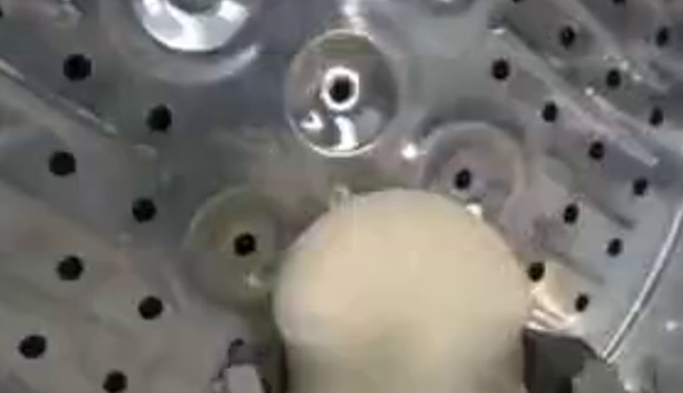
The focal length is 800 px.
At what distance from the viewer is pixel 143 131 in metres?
0.213

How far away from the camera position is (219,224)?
0.746 ft

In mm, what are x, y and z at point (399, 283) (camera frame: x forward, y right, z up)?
(190, 14, -20)

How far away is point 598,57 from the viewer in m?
0.260

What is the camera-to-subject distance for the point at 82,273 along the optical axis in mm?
218

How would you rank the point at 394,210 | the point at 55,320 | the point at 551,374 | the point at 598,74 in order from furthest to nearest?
the point at 598,74 > the point at 55,320 > the point at 394,210 > the point at 551,374

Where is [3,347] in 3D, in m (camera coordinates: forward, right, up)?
(0.215, -0.089, -0.040)

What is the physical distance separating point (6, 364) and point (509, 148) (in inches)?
6.26

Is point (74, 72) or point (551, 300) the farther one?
point (551, 300)

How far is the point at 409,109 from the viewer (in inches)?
9.34

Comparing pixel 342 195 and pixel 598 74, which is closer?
pixel 342 195

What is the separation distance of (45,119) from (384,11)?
9.6 cm

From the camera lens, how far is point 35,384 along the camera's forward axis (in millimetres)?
221

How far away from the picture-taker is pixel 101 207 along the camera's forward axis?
215 mm

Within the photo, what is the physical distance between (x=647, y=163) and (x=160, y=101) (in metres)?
0.168

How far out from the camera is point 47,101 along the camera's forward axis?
7.98 inches

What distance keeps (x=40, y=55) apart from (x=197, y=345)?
92 millimetres

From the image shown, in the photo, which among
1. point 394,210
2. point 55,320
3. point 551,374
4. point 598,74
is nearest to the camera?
point 551,374

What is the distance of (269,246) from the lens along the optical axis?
0.767 feet

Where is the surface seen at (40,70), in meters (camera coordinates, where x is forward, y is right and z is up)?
(0.200, -0.075, 0.032)

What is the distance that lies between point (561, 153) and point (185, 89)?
12.5cm
